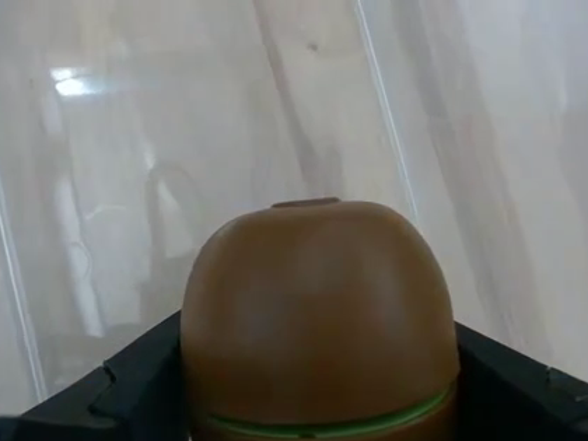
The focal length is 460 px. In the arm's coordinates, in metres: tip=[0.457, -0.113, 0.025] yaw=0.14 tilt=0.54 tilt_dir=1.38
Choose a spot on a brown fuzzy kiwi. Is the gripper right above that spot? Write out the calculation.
Brown fuzzy kiwi: pixel (314, 336)
Spot straight below the gripper: (318, 336)
Gap right in the picture ~ -0.013 m
Gap up in the picture ~ 0.001 m
Picture right, in the arm's axes = (cos(yaw), sin(yaw)) = (cos(0.14), sin(0.14)) = (0.990, 0.140)
Picture up, in the arm's axes = (-sin(yaw), cos(yaw)) = (-0.140, 0.990)
Move = gap right * picture right + gap up * picture up = -0.013 * (0.990, 0.140) + 0.001 * (-0.140, 0.990) = (-0.013, -0.001) m
Target = tip + move = (0.457, -0.113) + (-0.013, -0.001) = (0.444, -0.114) m
Length of the move = sqrt((-0.013)**2 + (-0.001)**2) = 0.013 m
Lined up (within 0.02 m)? 0.013 < 0.02, so yes
